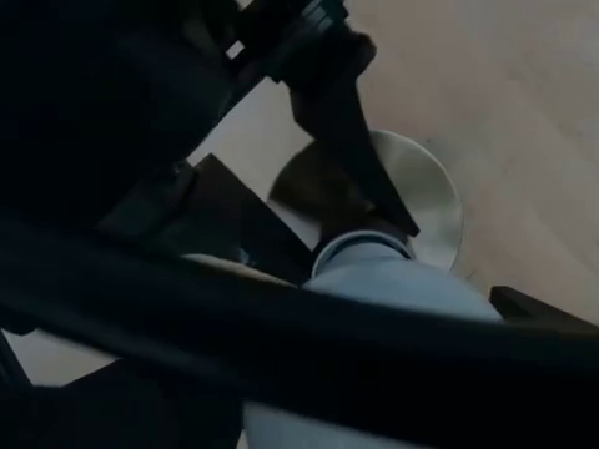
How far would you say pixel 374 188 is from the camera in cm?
14.1

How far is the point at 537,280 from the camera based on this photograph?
23.4 cm

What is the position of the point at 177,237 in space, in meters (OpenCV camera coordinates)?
(-0.038, 0.004, 0.131)

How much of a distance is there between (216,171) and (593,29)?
0.803 ft

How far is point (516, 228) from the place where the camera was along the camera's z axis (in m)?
0.24

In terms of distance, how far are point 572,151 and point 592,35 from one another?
73 millimetres

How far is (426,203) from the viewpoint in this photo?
0.20 meters

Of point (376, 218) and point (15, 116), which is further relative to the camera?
point (376, 218)

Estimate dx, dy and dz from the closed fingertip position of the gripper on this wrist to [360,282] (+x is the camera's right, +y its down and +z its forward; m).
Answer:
(-0.008, -0.006, -0.018)

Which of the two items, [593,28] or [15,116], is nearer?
[15,116]

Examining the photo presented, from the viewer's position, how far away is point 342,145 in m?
0.13

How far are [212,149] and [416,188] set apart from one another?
0.17 m

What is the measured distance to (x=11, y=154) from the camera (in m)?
0.06

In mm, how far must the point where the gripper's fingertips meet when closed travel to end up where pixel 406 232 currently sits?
53

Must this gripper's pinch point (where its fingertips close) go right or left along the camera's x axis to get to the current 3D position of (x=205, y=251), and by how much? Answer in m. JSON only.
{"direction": "left", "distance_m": 0.053}

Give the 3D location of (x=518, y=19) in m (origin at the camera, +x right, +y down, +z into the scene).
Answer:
(0.140, -0.132, 0.246)

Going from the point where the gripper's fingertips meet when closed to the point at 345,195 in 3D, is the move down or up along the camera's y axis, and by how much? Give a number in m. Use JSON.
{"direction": "up", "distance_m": 0.031}

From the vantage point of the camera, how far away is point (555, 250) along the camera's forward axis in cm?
23.2

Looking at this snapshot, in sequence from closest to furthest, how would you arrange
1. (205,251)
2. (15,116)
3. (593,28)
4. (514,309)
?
(15,116), (514,309), (205,251), (593,28)

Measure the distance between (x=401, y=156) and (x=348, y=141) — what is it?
3.29 inches

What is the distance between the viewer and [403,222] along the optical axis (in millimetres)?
152

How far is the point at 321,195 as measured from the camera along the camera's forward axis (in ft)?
0.58

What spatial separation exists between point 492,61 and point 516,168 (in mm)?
72

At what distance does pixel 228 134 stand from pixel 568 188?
231 mm

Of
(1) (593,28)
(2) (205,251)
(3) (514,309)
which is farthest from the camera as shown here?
(1) (593,28)

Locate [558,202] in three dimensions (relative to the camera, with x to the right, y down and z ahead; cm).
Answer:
(15.8, -1.3, 23.3)

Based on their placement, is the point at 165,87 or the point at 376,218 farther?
the point at 376,218
